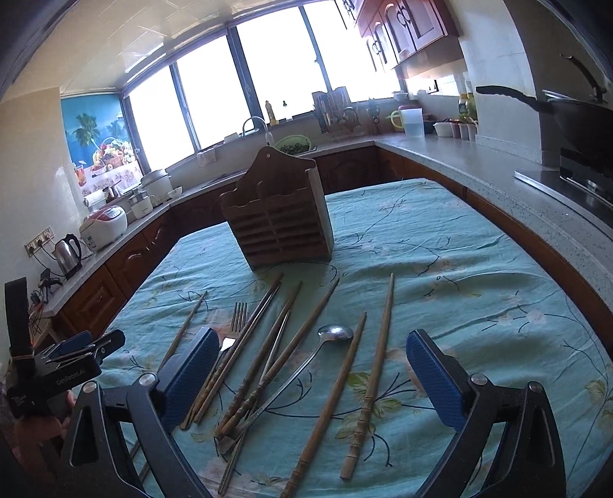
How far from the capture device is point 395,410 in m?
0.145

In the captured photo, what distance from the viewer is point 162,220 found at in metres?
1.341

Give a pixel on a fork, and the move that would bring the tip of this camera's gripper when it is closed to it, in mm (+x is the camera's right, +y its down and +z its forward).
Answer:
(236, 322), offset (-98, 40, 158)

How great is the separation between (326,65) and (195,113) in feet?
4.235

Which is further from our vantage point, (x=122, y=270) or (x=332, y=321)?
(x=122, y=270)

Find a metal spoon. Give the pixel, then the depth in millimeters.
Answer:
(333, 333), 222 millimeters

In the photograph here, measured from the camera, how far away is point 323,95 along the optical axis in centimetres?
146.1

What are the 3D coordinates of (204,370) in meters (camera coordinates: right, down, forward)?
(-0.046, 0.046, 0.087)

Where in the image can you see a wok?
(575,115)

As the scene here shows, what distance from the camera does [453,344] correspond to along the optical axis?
6.69 inches

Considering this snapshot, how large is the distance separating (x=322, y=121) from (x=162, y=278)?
5.269 feet

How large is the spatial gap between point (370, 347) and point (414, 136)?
121.6 cm

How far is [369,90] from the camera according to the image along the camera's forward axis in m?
1.662

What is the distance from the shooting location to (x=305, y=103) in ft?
5.696

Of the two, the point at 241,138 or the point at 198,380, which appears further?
the point at 241,138

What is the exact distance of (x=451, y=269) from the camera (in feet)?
0.824

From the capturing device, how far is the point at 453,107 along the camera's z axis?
1029mm

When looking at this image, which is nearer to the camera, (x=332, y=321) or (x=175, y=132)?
(x=332, y=321)

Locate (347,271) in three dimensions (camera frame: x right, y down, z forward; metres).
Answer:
(0.048, 0.012, 0.311)

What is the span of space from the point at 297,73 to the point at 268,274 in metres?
2.084
